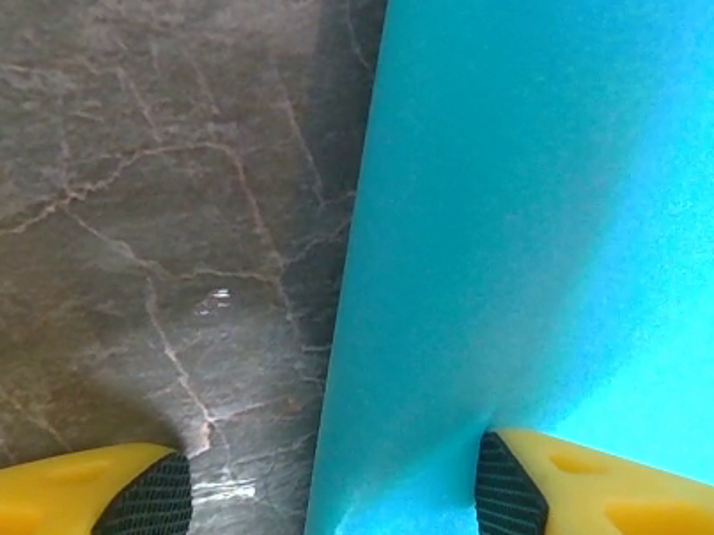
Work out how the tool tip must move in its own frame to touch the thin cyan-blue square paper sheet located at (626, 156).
right by 1.5 in / up by 1.6 in / forward by 0.4 in
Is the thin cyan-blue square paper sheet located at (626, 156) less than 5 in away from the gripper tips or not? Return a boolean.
true
